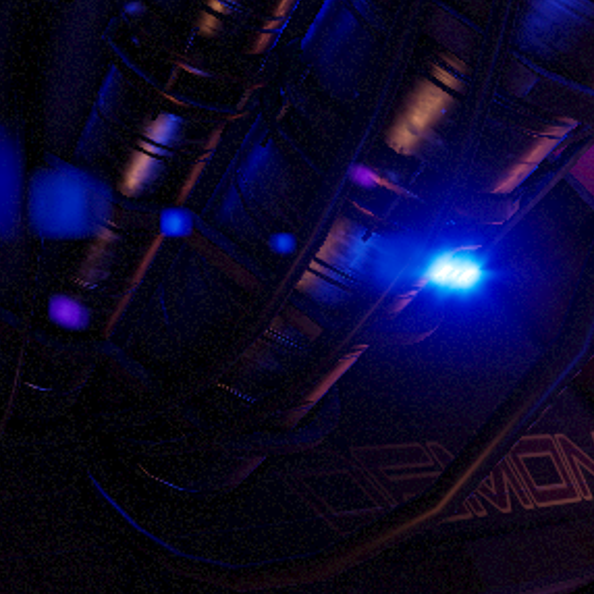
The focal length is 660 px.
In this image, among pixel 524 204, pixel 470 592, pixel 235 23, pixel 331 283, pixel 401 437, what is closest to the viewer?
pixel 235 23

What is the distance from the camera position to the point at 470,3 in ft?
10.8

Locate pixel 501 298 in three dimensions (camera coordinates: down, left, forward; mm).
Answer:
(-58, -3765, 12938)

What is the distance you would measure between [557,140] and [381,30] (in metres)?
1.25

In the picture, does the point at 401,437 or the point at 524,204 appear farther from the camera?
the point at 524,204

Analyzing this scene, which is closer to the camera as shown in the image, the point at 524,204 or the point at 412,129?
the point at 412,129

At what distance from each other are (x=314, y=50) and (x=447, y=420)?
21.0 ft

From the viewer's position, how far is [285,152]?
4046mm

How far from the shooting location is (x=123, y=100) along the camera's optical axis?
3.85 meters

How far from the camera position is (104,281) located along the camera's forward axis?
4.76m

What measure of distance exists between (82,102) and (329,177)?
2.17m

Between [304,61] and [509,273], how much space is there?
31.8 ft

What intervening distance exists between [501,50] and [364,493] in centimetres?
555

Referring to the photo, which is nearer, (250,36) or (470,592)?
(250,36)

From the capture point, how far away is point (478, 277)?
43.1 ft

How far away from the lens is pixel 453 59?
3.44 m

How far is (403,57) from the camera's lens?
3.27m

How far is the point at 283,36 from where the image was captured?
4803 mm

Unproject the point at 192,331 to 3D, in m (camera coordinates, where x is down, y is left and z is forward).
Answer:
(0.24, 0.82, 5.08)

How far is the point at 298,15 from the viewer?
4708 mm

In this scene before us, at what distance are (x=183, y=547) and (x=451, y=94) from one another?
4.43 metres

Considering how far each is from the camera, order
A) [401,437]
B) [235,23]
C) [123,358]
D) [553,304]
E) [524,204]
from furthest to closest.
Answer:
[553,304], [524,204], [401,437], [123,358], [235,23]

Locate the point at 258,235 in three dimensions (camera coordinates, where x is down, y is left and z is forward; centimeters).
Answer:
(-43, 28, 445)
